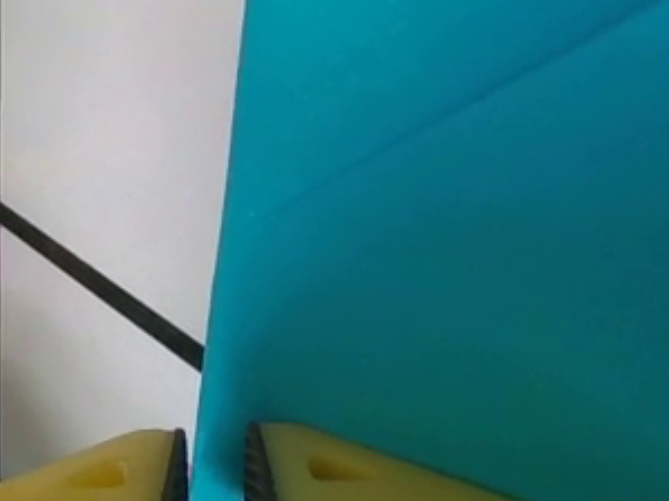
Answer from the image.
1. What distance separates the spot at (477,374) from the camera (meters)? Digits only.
0.076
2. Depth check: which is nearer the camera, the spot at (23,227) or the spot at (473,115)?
spot at (473,115)
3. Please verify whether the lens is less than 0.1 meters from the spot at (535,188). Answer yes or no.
yes
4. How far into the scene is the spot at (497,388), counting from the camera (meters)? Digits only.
0.075
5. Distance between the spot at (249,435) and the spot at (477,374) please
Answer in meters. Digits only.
0.029
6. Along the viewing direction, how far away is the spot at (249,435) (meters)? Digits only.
0.094
